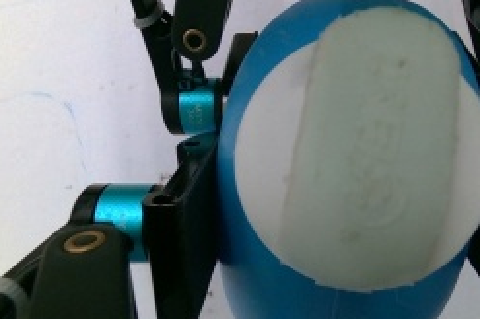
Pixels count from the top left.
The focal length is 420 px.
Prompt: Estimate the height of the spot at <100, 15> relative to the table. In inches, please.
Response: 0.0

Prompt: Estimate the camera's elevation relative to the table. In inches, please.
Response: 12.1

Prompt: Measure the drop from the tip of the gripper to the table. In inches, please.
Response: 7.6

